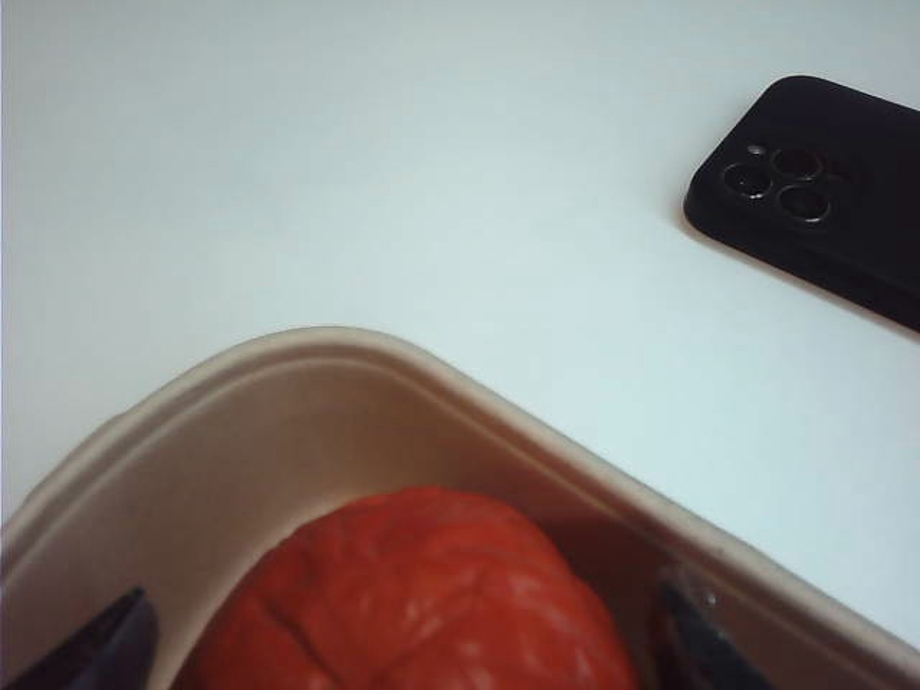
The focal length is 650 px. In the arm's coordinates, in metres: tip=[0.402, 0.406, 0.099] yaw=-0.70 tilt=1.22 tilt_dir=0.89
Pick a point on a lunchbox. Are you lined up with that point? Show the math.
Lunchbox: at (308, 420)
Where the gripper would land if lowered vertically: (442, 682)
Gap right in the picture ≈ -0.029 m
Gap up in the picture ≈ 0.046 m
Picture right, in the arm's axes = (cos(yaw), sin(yaw)) = (cos(-0.70), sin(-0.70)) = (0.765, -0.644)
Picture up, in the arm's axes = (-sin(yaw), cos(yaw)) = (0.644, 0.765)
Move = gap right × picture right + gap up × picture up = -0.029 × (0.765, -0.644) + 0.046 × (0.644, 0.765) = (0.007, 0.054) m
Goal = tip + move = (0.402, 0.406) + (0.007, 0.054) = (0.409, 0.460) m
Distance to move = √(0.007² + 0.054²) = 0.054 m
Lined up (within 0.02 m)? 0.054 ≥ 0.02, so no
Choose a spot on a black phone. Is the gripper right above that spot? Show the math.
Black phone: at (810, 187)
Where the gripper would land if lowered vertically: (442, 682)
Gap right in the picture ≈ 0.110 m
Gap up in the picture ≈ 0.135 m
Picture right, in the arm's axes = (cos(yaw), sin(yaw)) = (cos(-0.70), sin(-0.70)) = (0.765, -0.644)
Picture up, in the arm's axes = (-sin(yaw), cos(yaw)) = (0.644, 0.765)
Move = gap right × picture right + gap up × picture up = 0.110 × (0.765, -0.644) + 0.135 × (0.644, 0.765) = (0.171, 0.032) m
Goal = tip + move = (0.402, 0.406) + (0.171, 0.032) = (0.573, 0.438) m
Distance to move = √(0.171² + 0.032²) = 0.174 m
Lined up (within 0.02 m)? 0.174 ≥ 0.02, so no
